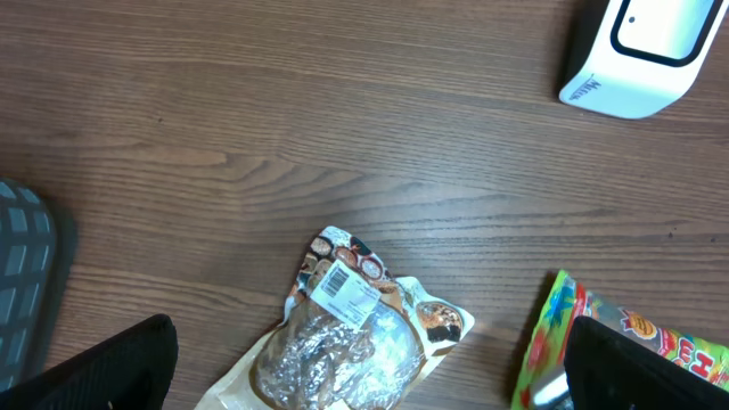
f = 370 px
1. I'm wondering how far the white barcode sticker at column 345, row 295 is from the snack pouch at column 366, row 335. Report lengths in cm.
3.6 centimeters
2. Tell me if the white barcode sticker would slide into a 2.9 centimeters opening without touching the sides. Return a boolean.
false
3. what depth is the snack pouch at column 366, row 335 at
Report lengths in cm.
30.1 centimeters
